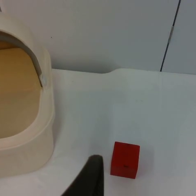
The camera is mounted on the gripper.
**Question:** Am I right that the red block at 125,159 is wider than 12 cm?
**Answer:** no

**Question:** What's the range from the camera to the red block at 125,159? Round it.
**Answer:** 46 cm

